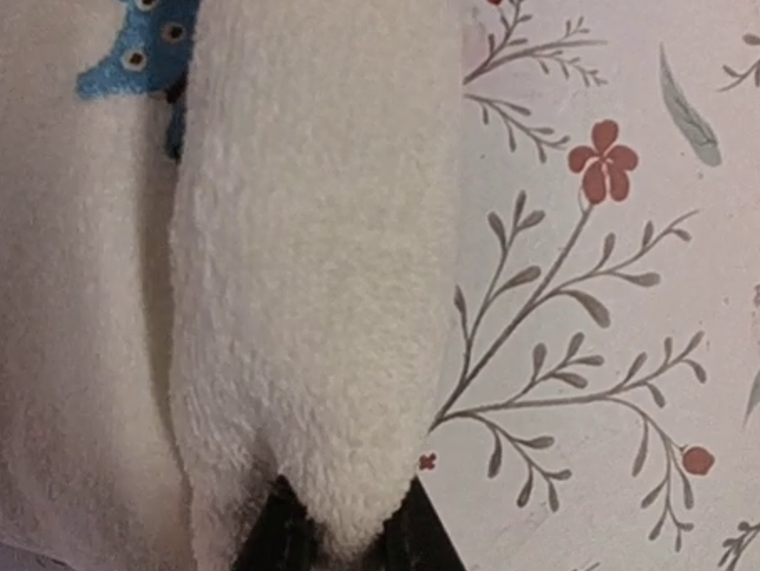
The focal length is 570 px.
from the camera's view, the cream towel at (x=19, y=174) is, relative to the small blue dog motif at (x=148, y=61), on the left.
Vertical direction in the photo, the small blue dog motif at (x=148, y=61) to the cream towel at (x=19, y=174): down.
